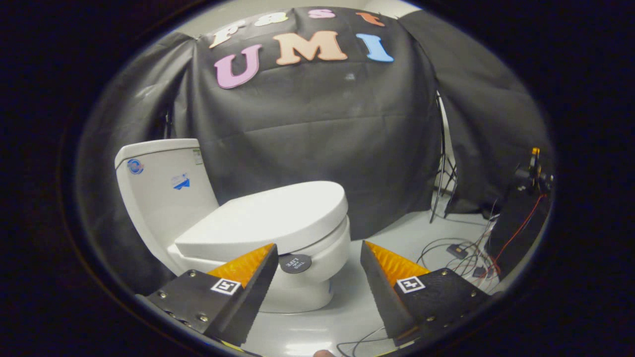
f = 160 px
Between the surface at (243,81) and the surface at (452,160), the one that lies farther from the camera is the surface at (452,160).
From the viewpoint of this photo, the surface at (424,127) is 0.69 metres away.
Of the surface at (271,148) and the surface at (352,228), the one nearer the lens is the surface at (271,148).
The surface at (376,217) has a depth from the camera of 0.84 metres.
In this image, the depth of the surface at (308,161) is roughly 0.73 metres.
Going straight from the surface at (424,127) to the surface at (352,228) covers 0.74 metres.
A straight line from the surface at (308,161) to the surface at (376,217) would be 0.50 metres long.
